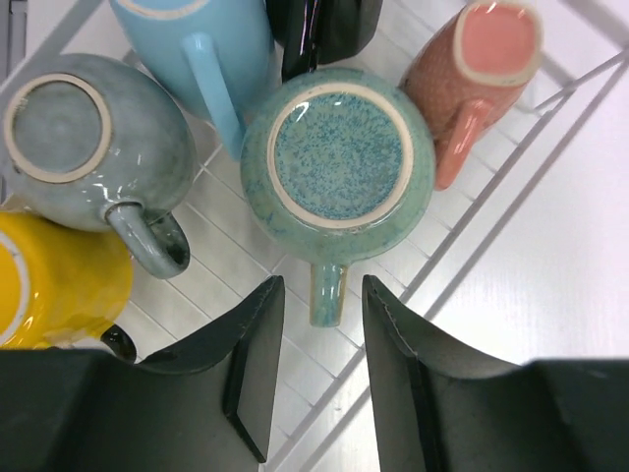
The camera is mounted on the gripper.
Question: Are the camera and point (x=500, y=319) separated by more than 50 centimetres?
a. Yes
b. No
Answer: b

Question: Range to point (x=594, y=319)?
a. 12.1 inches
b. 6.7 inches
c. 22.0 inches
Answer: a

